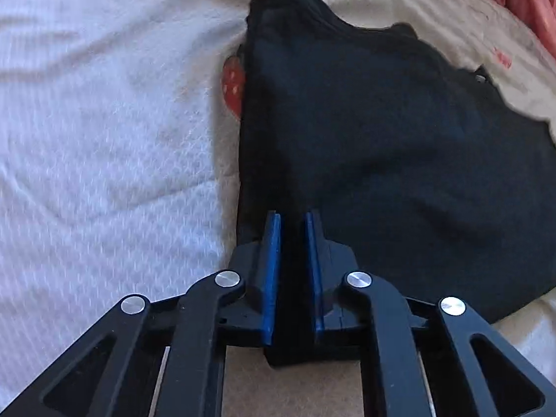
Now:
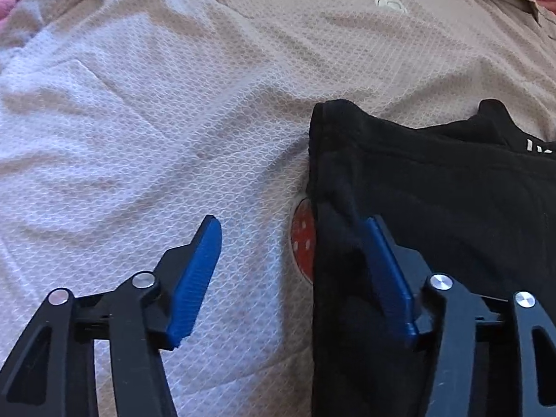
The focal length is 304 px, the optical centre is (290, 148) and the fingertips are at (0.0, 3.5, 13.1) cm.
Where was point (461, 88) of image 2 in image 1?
[374, 11]
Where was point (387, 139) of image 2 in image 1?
[319, 13]
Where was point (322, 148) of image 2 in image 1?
[265, 6]
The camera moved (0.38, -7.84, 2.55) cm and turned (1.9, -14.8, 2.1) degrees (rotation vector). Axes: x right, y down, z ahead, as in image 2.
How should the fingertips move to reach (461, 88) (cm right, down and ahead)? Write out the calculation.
In image 1: (374, 11)
Lens distortion: too large to triangulate
Depth ≈ 20.9 cm
Right of the camera ≈ 13.4 cm
Down from the camera ≈ -4.7 cm
From the fingertips = (right, down, depth) - fingertips = (13.4, -4.7, 20.9) - (0.0, 3.5, 13.1) = (13.4, -8.2, 7.8) cm
Between the fingers? no
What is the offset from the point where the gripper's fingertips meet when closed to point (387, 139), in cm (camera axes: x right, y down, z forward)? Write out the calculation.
In image 1: (319, 13)
Lens distortion: too large to triangulate
Depth ≈ 16.0 cm
Right of the camera ≈ 5.3 cm
Down from the camera ≈ -0.5 cm
From the fingertips = (right, down, depth) - fingertips = (5.3, -0.5, 16.0) - (0.0, 3.5, 13.1) = (5.3, -4.0, 2.9) cm
Between the fingers? no
